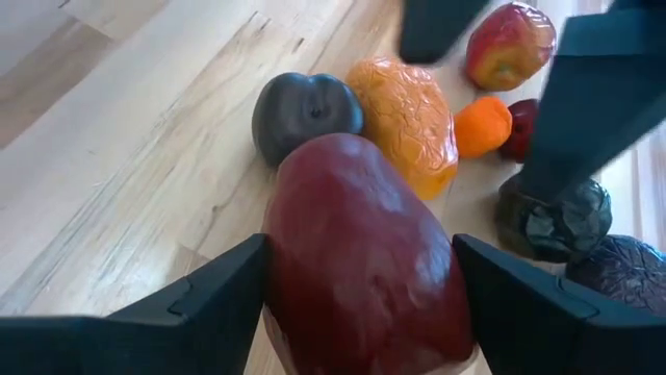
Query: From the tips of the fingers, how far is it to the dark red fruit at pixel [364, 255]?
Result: approximately 29 mm
